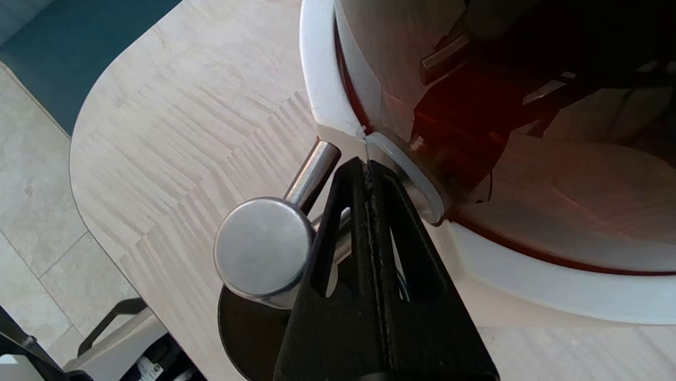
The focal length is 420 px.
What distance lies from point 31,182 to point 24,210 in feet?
0.31

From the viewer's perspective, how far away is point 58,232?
123.8cm

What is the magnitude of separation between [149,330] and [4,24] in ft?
2.42

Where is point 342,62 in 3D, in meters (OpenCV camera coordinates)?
(0.001, -0.044, 0.144)

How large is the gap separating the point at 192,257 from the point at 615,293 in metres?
0.34

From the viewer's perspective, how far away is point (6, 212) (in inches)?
50.49

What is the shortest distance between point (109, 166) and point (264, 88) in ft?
0.58

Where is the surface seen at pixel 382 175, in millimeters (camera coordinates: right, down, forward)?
(12, -4, 112)

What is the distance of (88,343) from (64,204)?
554 millimetres

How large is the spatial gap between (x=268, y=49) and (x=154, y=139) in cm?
15.0

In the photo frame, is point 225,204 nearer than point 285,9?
Yes

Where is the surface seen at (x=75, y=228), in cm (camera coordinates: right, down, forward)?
(-80.6, 11.7, 123.5)

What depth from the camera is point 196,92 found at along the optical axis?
1.397 feet

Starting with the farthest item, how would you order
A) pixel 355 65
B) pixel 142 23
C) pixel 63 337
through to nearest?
1. pixel 63 337
2. pixel 142 23
3. pixel 355 65

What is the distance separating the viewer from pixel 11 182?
1.31 metres

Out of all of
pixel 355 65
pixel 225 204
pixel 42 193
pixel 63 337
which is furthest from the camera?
pixel 42 193

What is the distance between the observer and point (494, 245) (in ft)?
0.39

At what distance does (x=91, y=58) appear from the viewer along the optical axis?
822 millimetres

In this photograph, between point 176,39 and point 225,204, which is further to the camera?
point 176,39

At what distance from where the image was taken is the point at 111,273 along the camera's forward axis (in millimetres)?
1175

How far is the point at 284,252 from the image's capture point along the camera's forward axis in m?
0.09

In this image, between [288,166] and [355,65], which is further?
[288,166]

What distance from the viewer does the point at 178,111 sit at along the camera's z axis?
42.1 cm
